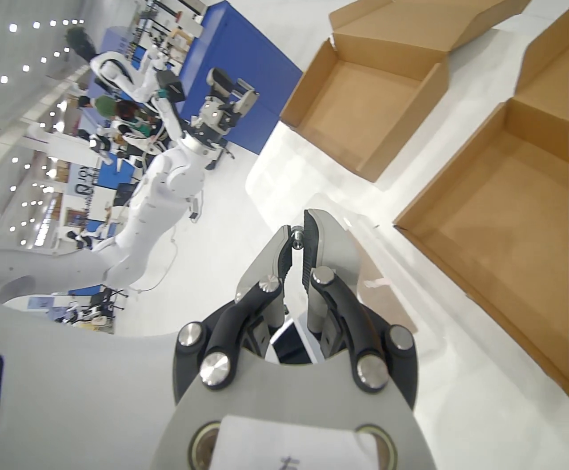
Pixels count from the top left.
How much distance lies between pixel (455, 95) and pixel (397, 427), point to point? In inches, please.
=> 19 in
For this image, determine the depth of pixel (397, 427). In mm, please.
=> 48 mm
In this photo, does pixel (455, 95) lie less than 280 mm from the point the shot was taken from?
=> No
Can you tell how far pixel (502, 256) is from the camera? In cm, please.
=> 28 cm
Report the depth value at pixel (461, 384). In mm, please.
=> 287 mm
